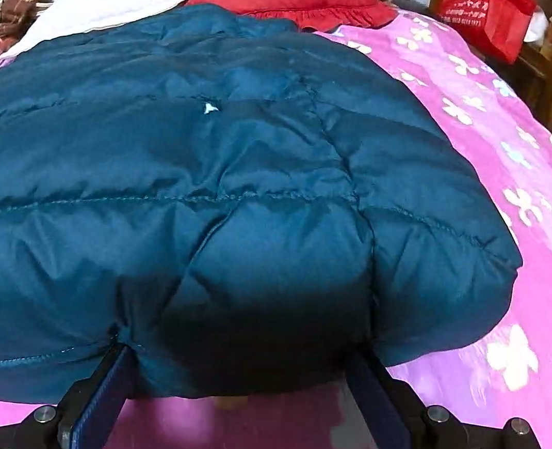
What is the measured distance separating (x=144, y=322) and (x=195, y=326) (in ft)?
0.05

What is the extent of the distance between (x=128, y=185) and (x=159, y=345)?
0.05 m

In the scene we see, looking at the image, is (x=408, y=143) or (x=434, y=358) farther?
(x=434, y=358)

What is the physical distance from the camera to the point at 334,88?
13.9 cm

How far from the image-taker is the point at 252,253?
8.6 cm

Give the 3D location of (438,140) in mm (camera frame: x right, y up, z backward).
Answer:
(73, 39, -126)

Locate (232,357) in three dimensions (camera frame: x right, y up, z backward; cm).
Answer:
(-1.3, -4.3, -9.5)

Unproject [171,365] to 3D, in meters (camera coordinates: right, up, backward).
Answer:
(-0.035, -0.047, -0.095)

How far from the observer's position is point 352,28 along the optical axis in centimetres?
44.6

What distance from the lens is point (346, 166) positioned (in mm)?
107

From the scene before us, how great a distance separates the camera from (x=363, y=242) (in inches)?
3.51

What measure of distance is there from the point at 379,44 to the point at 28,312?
512 millimetres

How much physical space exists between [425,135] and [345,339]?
0.09 m

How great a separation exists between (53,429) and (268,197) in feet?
0.29

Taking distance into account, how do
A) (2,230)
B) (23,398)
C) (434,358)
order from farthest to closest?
(434,358), (23,398), (2,230)

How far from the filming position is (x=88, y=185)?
86 millimetres

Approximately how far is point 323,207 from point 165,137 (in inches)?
2.31

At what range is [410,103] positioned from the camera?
14.0 cm

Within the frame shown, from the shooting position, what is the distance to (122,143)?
9.8cm

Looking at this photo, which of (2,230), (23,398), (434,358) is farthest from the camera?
(434,358)

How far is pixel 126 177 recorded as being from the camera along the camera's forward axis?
3.50 inches

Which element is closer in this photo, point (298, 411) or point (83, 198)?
point (83, 198)

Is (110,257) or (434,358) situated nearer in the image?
(110,257)
